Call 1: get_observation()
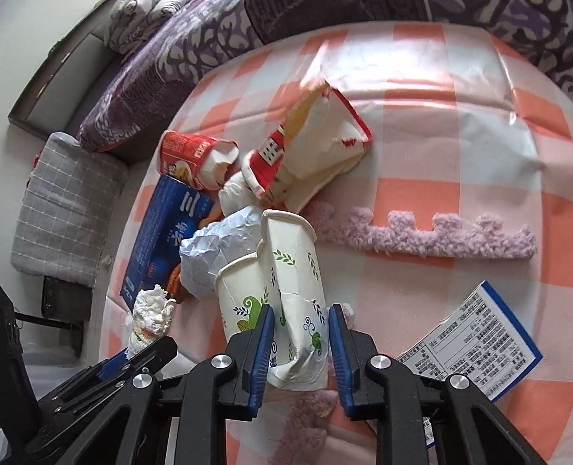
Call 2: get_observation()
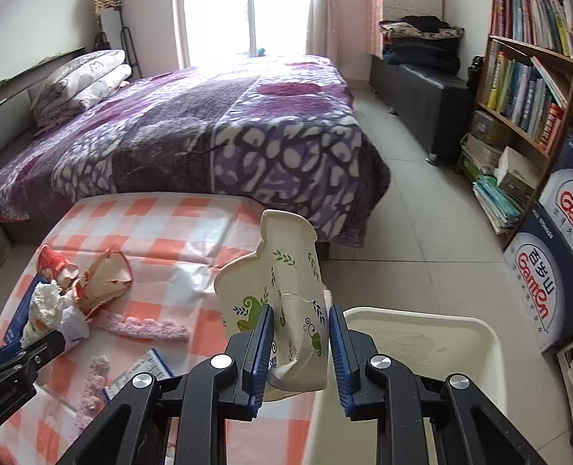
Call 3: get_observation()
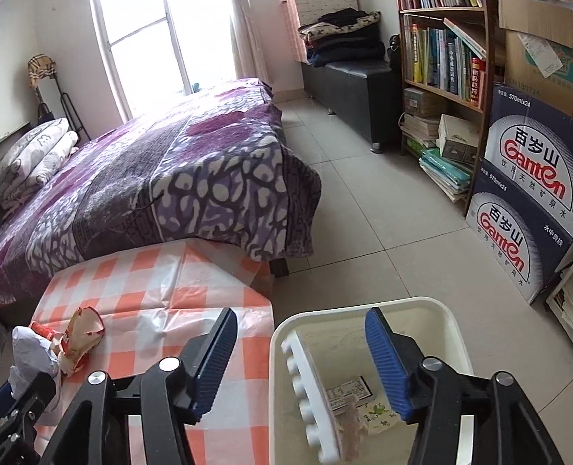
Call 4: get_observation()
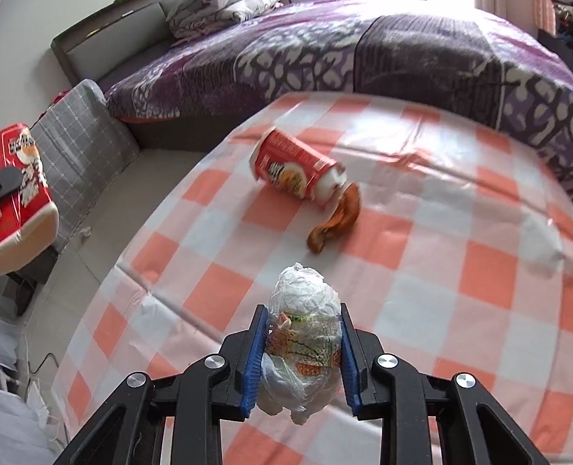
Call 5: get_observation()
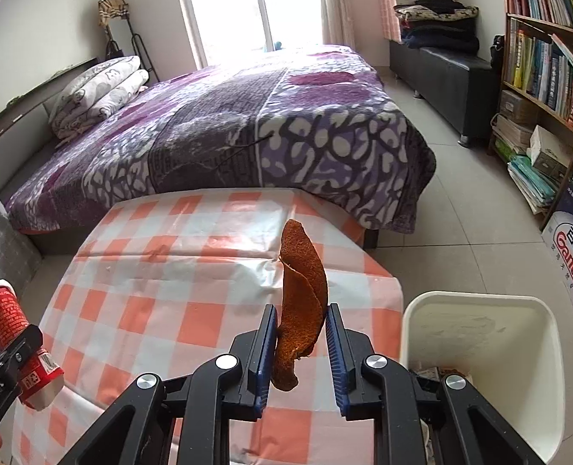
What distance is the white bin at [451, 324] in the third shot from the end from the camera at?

Estimated at 251 millimetres.

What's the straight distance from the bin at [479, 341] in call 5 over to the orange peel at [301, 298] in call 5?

Roughly 368 millimetres in a straight line.

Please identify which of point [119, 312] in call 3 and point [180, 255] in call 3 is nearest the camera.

Point [119, 312] in call 3, it seems.

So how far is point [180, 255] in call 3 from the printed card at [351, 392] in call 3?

My estimate is 406 millimetres.

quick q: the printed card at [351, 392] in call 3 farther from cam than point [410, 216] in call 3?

no

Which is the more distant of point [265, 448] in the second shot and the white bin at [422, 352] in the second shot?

The white bin at [422, 352] in the second shot is further away.

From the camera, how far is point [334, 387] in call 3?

That's 426 millimetres.

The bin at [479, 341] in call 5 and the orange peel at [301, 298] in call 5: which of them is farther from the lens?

Looks like the bin.

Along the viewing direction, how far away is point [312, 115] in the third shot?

That's 1751 millimetres.

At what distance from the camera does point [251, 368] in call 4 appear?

Close to 79 millimetres.

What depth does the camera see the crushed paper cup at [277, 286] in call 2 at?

120 millimetres or so.

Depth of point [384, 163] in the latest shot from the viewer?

415 millimetres or so.

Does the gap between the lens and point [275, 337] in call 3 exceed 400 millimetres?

no

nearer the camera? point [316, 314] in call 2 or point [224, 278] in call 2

Pretty sure it's point [316, 314] in call 2.

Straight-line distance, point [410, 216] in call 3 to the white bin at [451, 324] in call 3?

approx 598 millimetres

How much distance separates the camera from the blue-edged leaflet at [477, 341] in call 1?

94 millimetres.

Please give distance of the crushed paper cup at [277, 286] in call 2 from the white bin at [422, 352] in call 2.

~312 millimetres

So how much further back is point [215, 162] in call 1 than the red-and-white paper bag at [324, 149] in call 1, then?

67 millimetres, approximately.

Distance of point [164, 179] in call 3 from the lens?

The depth is 492 millimetres.

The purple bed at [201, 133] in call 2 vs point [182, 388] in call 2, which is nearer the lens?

Going with point [182, 388] in call 2.

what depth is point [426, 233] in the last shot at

Roughly 650 millimetres from the viewpoint.

